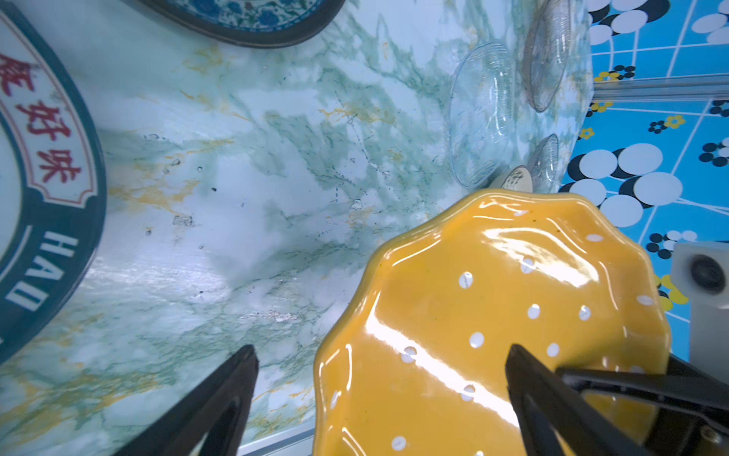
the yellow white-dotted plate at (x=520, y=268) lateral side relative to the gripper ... Right
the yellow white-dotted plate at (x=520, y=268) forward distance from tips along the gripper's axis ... 5 cm
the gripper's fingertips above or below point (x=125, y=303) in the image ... Below
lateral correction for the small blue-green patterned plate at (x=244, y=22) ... Left
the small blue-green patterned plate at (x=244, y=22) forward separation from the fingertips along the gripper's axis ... 10 cm
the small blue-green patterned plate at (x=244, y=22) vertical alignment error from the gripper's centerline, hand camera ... 11 cm up
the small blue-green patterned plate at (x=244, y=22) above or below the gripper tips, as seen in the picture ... Above
